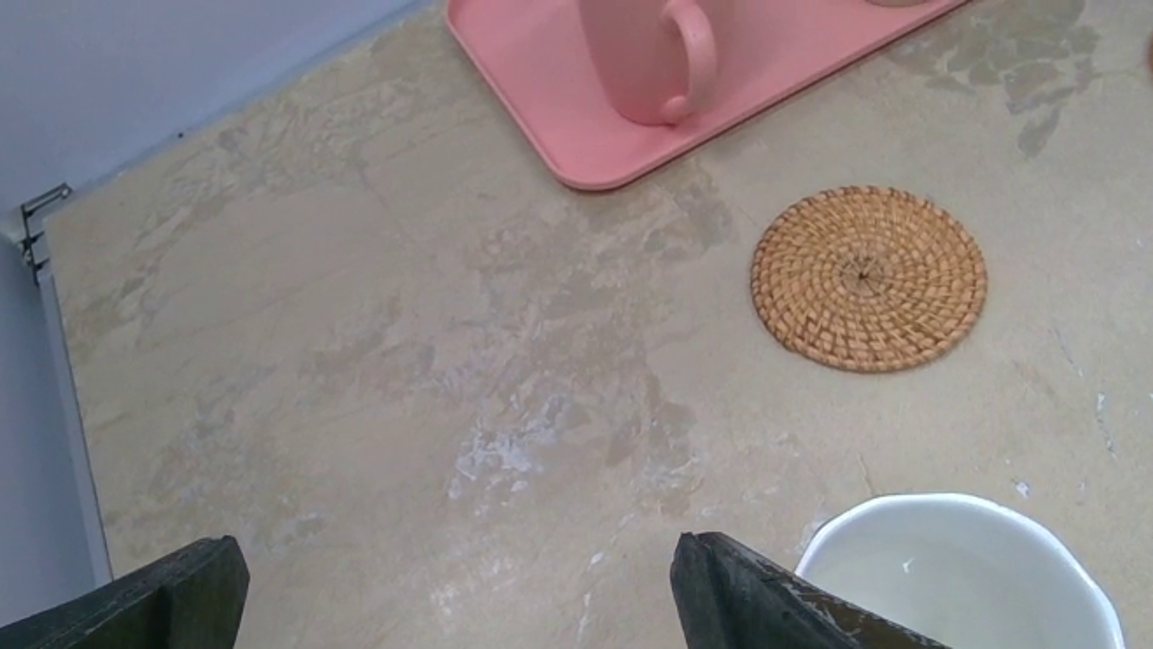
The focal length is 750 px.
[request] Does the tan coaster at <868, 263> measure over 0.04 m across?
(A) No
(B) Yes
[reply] (B) Yes
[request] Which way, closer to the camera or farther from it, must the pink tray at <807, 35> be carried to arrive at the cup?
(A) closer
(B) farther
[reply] (A) closer
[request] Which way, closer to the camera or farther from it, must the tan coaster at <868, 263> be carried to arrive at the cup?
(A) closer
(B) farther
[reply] (A) closer
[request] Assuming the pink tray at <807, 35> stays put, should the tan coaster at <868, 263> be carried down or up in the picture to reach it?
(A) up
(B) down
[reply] (A) up
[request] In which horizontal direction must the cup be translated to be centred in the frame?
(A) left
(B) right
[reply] (A) left
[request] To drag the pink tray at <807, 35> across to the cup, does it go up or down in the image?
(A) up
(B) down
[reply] (B) down
